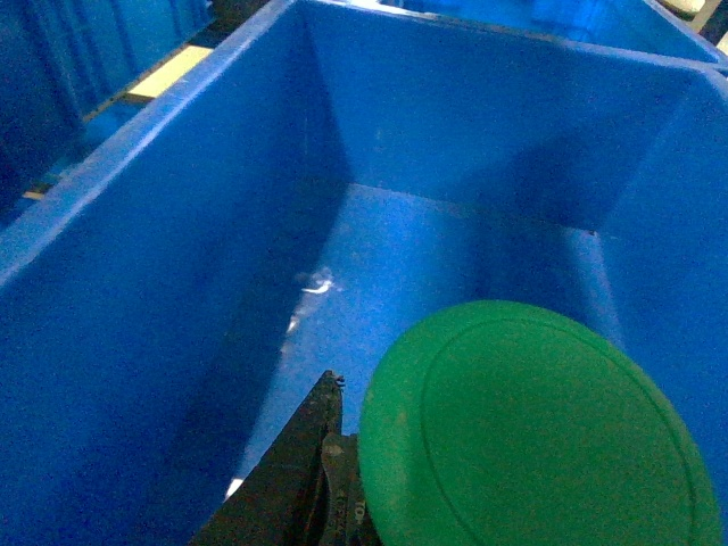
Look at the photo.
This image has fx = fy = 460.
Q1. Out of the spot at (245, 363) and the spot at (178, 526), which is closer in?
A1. That would be the spot at (178, 526).

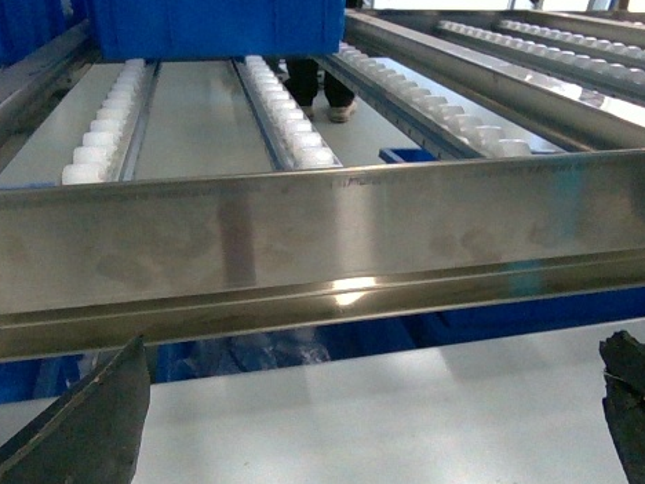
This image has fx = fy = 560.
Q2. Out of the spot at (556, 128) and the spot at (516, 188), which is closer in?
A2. That would be the spot at (516, 188).

